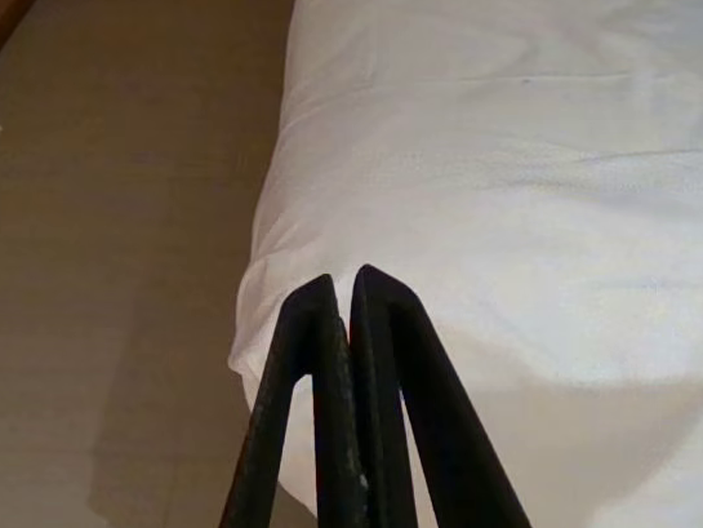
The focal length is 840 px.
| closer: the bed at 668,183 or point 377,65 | the bed at 668,183 |
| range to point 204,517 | 92.3 cm |
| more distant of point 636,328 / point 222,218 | point 222,218 |
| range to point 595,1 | 58.3 cm |
